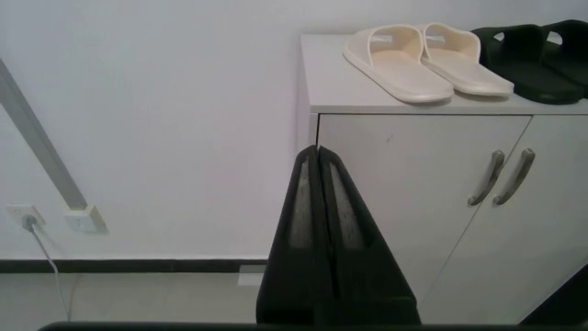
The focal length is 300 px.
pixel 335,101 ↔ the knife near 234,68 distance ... Not in view
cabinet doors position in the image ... 413,202
